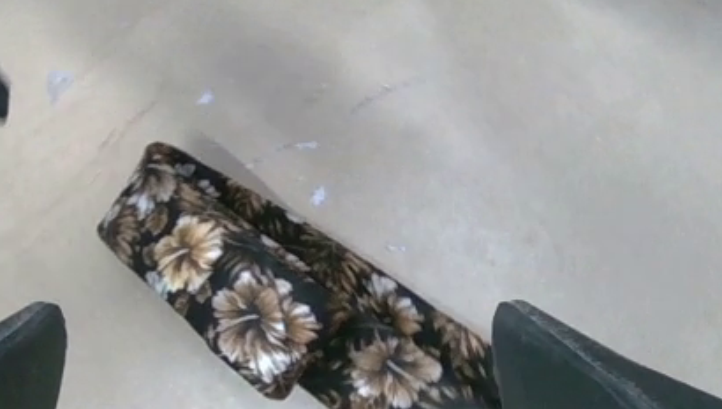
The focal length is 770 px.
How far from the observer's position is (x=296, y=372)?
0.768ft

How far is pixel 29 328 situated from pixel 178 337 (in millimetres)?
168

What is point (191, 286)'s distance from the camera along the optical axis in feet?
0.815

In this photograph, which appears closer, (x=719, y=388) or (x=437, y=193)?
(x=719, y=388)

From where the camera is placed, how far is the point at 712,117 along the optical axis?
0.814 feet

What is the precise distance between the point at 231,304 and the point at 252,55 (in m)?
0.121

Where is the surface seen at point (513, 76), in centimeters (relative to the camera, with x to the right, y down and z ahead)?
(5.2, -4.4, 27.4)

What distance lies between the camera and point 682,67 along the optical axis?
0.256 meters

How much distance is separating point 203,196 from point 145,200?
0.022 metres

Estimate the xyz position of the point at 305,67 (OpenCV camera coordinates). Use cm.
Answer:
(-2.3, -5.4, 30.4)

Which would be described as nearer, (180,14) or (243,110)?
(243,110)

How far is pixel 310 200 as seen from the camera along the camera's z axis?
0.286 m

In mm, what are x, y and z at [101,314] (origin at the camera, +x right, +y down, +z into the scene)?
(-107, 45, 303)

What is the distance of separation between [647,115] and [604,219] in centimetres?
3.6

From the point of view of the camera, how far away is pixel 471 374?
0.242 metres

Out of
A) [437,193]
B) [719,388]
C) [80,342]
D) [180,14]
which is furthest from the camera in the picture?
[180,14]

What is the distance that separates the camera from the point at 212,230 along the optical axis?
252 millimetres

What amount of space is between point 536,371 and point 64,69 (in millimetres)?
293

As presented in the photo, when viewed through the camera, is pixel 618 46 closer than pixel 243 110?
Yes

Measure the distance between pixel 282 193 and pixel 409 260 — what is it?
0.189 feet

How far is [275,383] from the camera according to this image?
0.231 metres

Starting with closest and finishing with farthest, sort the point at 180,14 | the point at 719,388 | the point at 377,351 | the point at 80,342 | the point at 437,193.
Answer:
the point at 719,388, the point at 377,351, the point at 437,193, the point at 80,342, the point at 180,14

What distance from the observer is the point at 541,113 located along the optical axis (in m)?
0.267
